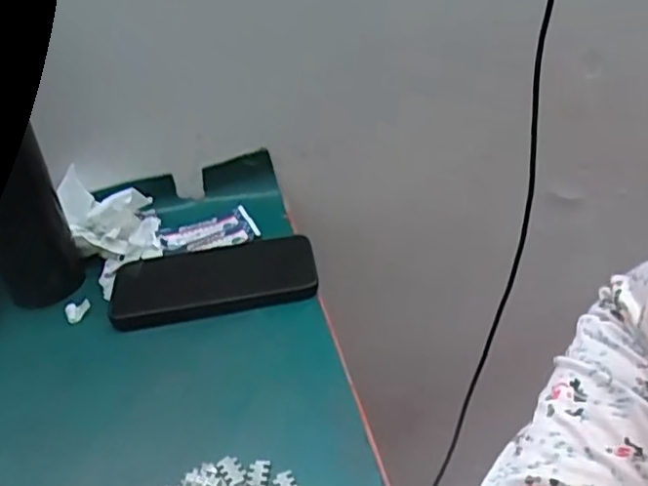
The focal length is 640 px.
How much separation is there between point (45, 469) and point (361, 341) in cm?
52.7

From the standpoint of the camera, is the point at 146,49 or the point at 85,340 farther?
the point at 146,49

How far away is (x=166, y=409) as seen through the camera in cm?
43.1

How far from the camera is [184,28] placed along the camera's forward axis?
564mm

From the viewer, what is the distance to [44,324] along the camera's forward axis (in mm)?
513

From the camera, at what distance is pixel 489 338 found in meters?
0.84

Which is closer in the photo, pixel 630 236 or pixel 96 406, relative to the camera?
pixel 96 406

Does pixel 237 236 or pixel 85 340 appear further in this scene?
pixel 237 236

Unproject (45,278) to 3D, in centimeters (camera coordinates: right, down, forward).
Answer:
(-23.5, 3.0, 53.9)

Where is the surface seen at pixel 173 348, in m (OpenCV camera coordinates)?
(-0.112, 0.079, 0.474)

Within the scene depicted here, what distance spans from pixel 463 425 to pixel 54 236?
2.026 feet

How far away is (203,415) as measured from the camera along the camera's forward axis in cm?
42.1

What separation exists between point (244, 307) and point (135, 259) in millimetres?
132

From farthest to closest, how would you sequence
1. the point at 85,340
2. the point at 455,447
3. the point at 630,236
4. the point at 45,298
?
the point at 455,447, the point at 630,236, the point at 45,298, the point at 85,340

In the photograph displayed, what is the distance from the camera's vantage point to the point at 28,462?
0.40 m

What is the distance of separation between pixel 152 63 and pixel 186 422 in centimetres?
35.8

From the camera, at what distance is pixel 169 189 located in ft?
2.08

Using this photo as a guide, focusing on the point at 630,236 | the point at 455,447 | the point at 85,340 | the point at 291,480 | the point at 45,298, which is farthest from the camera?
the point at 455,447

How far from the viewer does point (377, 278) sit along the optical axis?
809 millimetres

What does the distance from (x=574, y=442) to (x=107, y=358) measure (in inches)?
13.41

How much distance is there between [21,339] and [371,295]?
442 millimetres

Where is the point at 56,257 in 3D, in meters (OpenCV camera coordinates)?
(-0.225, 0.012, 0.538)

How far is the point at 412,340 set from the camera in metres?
0.86
